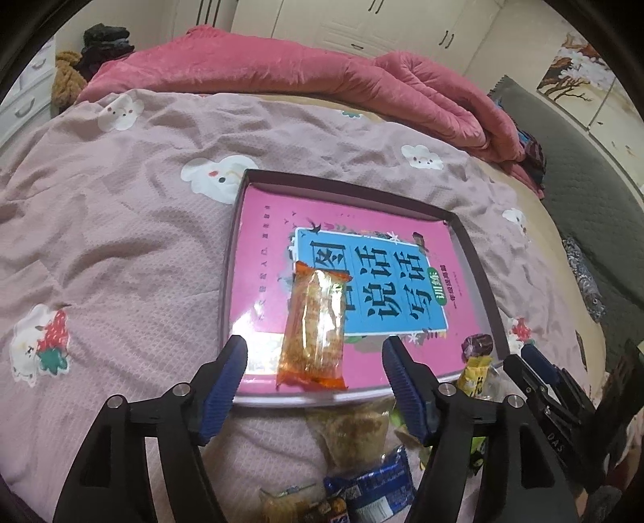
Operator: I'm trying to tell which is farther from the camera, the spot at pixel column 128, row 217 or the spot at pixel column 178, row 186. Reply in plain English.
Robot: Of the spot at pixel column 128, row 217 and the spot at pixel column 178, row 186, the one with the larger depth is the spot at pixel column 178, row 186.
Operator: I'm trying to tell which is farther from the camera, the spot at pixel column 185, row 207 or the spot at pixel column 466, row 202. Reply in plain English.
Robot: Of the spot at pixel column 185, row 207 and the spot at pixel column 466, row 202, the one with the larger depth is the spot at pixel column 466, row 202.
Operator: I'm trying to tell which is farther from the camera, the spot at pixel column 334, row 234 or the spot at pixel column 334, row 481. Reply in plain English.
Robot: Of the spot at pixel column 334, row 234 and the spot at pixel column 334, row 481, the one with the larger depth is the spot at pixel column 334, row 234.
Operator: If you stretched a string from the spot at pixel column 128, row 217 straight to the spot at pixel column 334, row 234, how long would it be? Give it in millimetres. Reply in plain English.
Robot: Measured point to point, the spot at pixel column 128, row 217 and the spot at pixel column 334, row 234 are 220 mm apart.
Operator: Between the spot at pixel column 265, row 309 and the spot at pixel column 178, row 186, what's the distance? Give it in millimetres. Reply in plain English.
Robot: The distance from the spot at pixel column 265, row 309 to the spot at pixel column 178, row 186 is 168 mm.
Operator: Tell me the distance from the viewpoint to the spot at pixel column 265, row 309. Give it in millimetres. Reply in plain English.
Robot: The spot at pixel column 265, row 309 sits 198 mm from the camera.
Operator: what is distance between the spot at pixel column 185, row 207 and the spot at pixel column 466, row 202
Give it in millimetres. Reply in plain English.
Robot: In the real scene, the spot at pixel column 185, row 207 and the spot at pixel column 466, row 202 are separated by 432 mm, point to point.
